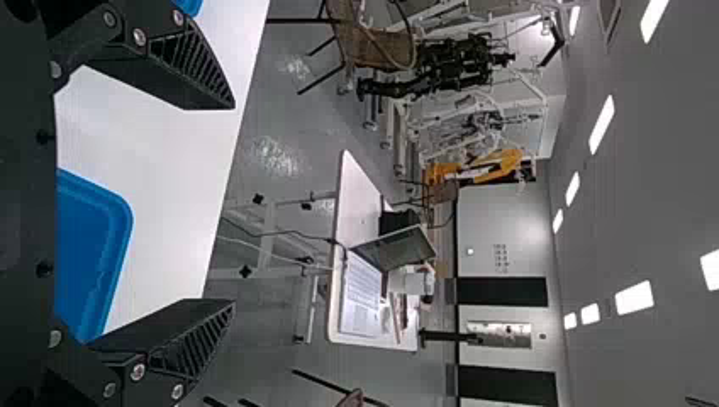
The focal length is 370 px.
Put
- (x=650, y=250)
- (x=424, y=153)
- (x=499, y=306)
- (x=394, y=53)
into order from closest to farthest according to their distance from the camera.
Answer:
1. (x=394, y=53)
2. (x=650, y=250)
3. (x=424, y=153)
4. (x=499, y=306)

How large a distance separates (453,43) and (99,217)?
3.12 metres

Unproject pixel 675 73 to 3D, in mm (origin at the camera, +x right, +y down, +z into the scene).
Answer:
(2827, -1167, 3317)

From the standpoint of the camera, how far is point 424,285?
4.822 feet

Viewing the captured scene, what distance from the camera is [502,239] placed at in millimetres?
7459

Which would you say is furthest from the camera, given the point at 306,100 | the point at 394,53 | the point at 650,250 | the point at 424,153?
the point at 424,153

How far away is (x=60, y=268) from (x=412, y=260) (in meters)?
1.15

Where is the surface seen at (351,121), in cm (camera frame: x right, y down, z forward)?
(-11.4, -72.5, 330.6)

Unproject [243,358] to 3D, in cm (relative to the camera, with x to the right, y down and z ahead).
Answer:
(-57.0, 73.7, 172.1)

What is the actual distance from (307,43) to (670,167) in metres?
3.47

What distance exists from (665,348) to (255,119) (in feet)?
14.01

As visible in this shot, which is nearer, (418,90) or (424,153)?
(418,90)

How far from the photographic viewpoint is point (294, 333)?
2165 mm

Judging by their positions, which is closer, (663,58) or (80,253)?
(80,253)

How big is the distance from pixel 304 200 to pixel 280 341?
109.0cm

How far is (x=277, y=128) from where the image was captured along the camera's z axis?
7.120 ft

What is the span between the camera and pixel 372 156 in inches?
148.62

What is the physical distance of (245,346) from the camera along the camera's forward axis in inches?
68.62

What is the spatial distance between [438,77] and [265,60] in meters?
1.67

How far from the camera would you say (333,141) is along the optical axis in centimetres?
291.0

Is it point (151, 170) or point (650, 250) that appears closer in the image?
point (151, 170)

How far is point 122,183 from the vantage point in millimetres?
399

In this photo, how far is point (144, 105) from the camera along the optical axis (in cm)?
43.0
